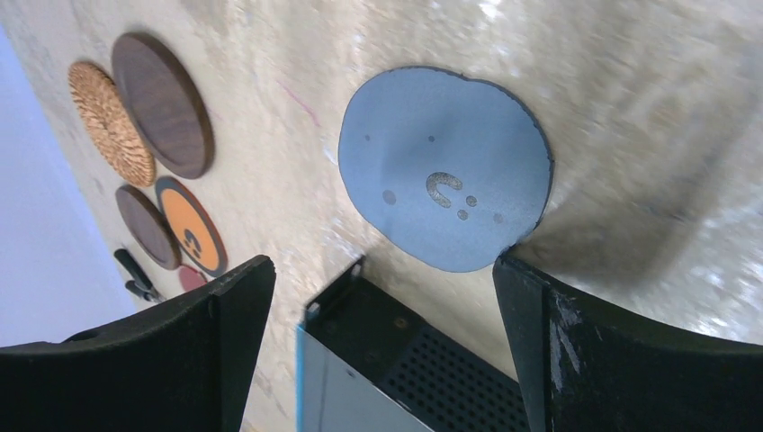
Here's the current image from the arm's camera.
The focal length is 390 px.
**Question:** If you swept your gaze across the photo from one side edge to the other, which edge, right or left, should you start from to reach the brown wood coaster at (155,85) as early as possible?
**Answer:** Left.

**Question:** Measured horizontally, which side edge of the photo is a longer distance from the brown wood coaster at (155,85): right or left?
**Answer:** Right.

